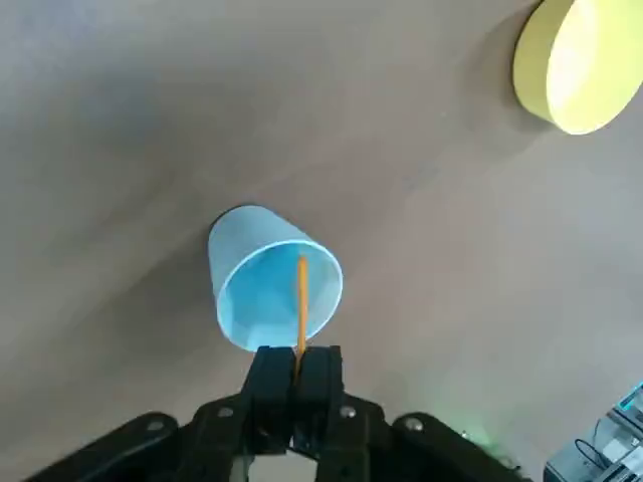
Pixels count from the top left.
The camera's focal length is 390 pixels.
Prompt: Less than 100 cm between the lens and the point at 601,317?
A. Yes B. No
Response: A. Yes

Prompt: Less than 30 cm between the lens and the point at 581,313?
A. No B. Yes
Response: A. No

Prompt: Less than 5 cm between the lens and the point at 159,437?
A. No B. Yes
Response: A. No

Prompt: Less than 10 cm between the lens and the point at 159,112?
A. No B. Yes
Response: A. No

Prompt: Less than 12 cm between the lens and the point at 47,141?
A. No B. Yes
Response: A. No

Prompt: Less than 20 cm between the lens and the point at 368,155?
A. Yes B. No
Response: B. No

